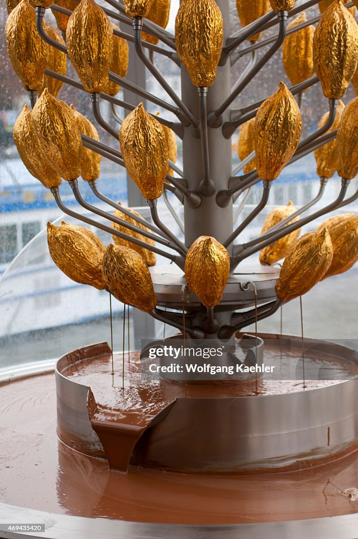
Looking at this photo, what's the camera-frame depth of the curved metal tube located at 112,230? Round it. 7 feet
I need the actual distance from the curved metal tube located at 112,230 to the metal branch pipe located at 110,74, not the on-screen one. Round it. 1 foot
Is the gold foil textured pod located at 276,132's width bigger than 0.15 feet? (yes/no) Yes
